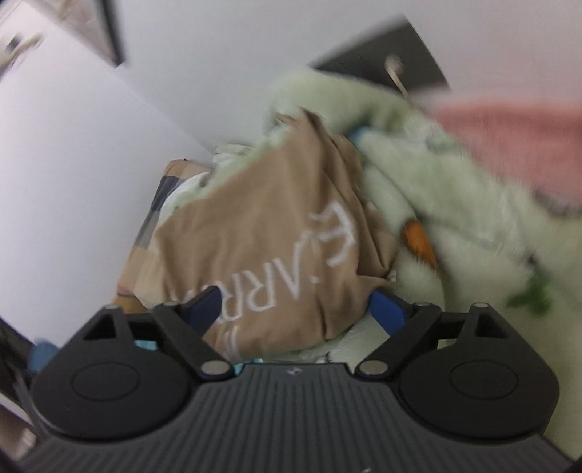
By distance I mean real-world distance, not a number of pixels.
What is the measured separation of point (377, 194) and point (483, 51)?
7.04 inches

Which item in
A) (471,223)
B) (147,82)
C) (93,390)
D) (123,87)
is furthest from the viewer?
(123,87)

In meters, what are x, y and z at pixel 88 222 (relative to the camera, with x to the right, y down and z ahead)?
(-1.001, 0.008, 1.036)

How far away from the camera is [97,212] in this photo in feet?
3.456

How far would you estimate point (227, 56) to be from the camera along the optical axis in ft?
1.440

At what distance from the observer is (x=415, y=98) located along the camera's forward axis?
25.4 centimetres

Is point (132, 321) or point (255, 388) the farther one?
point (132, 321)

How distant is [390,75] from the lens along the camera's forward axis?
26.1cm

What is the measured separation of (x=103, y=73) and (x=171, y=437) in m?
1.530

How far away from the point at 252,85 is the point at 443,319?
1.756 feet

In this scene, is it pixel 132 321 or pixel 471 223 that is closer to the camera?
pixel 132 321

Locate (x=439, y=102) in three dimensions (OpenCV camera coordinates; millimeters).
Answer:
(156, -127, 240)

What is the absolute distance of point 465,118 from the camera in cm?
20.8

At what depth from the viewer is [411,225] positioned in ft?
0.540

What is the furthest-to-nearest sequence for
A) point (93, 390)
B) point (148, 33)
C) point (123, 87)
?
point (123, 87)
point (148, 33)
point (93, 390)

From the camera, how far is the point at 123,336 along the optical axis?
0.062 metres

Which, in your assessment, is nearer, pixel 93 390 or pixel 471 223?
pixel 93 390

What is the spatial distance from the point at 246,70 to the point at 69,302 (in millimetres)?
1424

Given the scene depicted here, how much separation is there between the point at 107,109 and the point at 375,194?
1.374 m

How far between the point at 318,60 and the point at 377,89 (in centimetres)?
12.2

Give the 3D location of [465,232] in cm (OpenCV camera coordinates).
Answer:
(11.4, 0.7, 15.5)

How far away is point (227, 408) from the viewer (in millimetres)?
42

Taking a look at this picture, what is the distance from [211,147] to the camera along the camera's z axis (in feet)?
3.817
